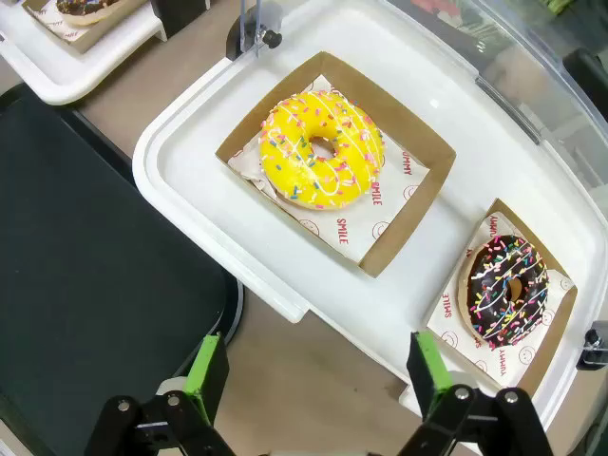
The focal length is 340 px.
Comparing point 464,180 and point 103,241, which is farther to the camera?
point 464,180

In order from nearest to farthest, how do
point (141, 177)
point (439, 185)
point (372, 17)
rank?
1. point (141, 177)
2. point (439, 185)
3. point (372, 17)

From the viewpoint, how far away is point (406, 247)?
0.879 feet

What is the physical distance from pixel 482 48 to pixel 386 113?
14.1 centimetres

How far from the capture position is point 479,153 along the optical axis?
0.30m

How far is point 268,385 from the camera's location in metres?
0.24

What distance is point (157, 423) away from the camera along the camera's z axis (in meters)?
0.08

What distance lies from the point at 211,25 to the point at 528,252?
353mm

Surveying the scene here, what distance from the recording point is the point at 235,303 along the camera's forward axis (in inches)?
9.31

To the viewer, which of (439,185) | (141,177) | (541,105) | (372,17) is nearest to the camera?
(141,177)

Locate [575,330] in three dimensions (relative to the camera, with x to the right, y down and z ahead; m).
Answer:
(0.291, 0.102, 0.277)

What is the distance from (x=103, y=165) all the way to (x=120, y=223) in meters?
0.05

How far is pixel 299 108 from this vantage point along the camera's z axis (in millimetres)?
233

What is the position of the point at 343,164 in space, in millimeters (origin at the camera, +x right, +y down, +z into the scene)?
(27, -49, 234)

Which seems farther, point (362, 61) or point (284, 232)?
point (362, 61)

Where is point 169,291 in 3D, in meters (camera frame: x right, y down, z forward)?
(-0.100, 0.041, 0.238)

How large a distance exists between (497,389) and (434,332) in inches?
3.68

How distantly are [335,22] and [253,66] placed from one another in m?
0.11

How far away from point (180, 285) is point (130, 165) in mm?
101

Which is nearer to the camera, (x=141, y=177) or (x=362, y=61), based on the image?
(x=141, y=177)

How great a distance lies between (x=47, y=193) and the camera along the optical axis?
9.23 inches

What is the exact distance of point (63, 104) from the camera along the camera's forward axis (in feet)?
0.79

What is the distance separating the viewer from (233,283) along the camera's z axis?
0.792 feet
